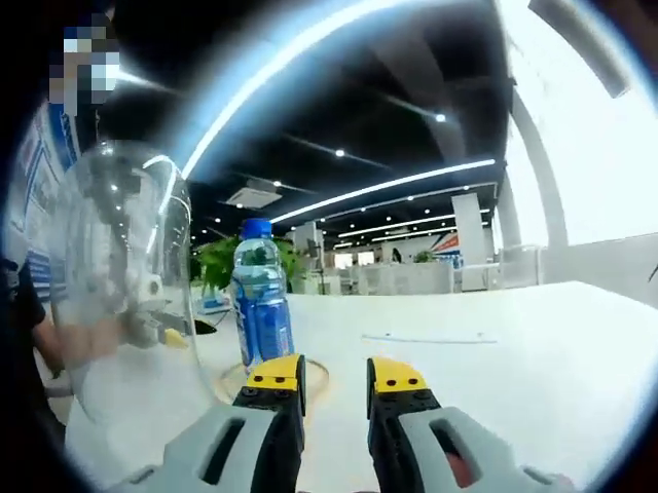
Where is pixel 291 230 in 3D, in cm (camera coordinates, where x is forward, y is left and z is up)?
(518.5, 110.6, 54.8)

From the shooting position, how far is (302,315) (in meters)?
0.74

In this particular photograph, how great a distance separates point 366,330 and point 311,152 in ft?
10.61

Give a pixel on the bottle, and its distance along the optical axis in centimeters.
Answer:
(259, 298), 23.0 centimeters

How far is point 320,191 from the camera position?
172.42 inches

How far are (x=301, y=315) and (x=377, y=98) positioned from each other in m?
2.62

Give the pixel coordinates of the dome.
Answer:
[117,277]

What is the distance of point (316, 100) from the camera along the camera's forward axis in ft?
7.06

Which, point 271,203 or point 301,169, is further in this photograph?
point 271,203

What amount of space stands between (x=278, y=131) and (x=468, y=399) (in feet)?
10.65

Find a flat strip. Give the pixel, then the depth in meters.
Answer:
(427,336), 0.400 meters

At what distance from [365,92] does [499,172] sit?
3.48 metres

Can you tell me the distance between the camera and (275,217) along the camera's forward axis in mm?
5231

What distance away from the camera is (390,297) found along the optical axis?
1030 millimetres

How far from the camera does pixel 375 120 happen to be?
2549 mm

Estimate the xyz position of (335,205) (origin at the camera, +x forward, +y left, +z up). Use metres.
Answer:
(5.000, 0.033, 1.103)

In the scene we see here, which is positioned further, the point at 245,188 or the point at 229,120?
the point at 245,188

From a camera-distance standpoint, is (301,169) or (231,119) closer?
(231,119)

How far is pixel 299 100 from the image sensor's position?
6.959 feet

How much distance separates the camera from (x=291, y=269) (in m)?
0.73
